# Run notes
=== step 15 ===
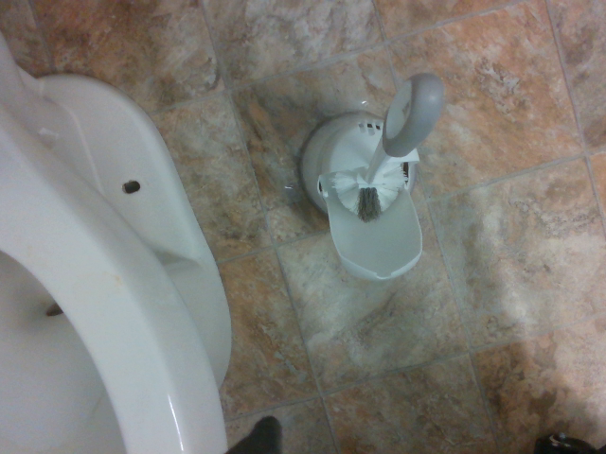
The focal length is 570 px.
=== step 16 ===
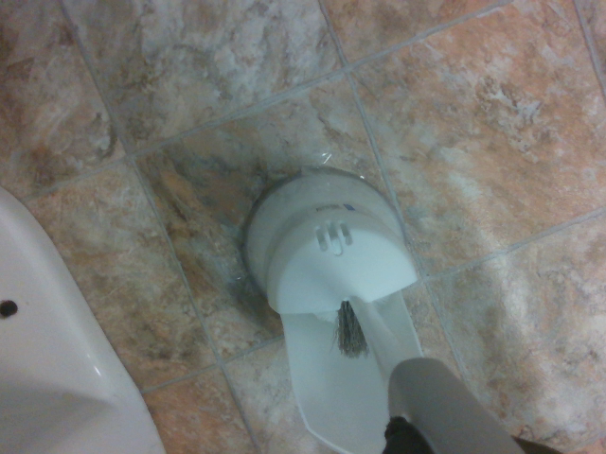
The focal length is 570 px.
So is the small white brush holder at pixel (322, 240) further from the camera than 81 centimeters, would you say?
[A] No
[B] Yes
A
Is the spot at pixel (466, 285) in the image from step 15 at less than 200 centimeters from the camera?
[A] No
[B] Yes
B
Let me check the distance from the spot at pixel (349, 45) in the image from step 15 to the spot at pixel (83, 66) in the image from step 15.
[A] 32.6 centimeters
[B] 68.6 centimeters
A
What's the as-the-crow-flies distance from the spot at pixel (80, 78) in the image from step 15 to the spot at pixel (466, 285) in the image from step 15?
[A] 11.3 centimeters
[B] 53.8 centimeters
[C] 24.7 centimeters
B
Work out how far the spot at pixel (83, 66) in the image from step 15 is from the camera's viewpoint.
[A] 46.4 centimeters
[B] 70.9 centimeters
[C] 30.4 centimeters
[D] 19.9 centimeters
B
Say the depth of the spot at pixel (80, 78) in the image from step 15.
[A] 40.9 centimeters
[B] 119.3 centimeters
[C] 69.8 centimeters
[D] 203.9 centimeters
C
